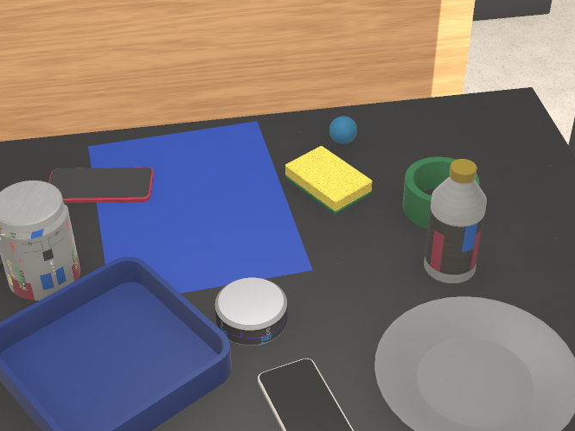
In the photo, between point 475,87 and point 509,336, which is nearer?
point 509,336

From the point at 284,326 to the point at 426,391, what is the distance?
184mm

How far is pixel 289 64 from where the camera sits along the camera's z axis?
71.99 inches

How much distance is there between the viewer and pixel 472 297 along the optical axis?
1170 millimetres

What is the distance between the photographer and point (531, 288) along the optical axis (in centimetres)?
121.3

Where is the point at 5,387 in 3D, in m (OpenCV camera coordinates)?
(-0.317, 0.194, 1.100)

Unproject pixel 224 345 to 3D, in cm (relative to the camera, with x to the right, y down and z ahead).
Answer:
(-7.0, 14.5, 109.4)

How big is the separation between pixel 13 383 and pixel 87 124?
0.863 meters

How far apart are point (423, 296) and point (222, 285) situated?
248 mm

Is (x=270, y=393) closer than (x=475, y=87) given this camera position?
Yes

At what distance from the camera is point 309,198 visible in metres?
1.346

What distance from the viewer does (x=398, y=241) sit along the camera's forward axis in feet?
4.196

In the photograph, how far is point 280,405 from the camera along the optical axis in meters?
1.069

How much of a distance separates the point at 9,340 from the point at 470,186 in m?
0.566

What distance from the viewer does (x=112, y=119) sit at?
1.845m

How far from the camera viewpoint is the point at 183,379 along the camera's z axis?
1.057 m

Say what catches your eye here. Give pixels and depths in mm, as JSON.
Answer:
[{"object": "can", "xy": [251, 311], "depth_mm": 1139}, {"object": "bottle", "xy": [455, 225], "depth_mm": 1157}, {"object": "phone", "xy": [309, 415], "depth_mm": 1058}, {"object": "tray", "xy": [107, 359], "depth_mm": 1127}]

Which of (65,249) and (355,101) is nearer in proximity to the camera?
(65,249)
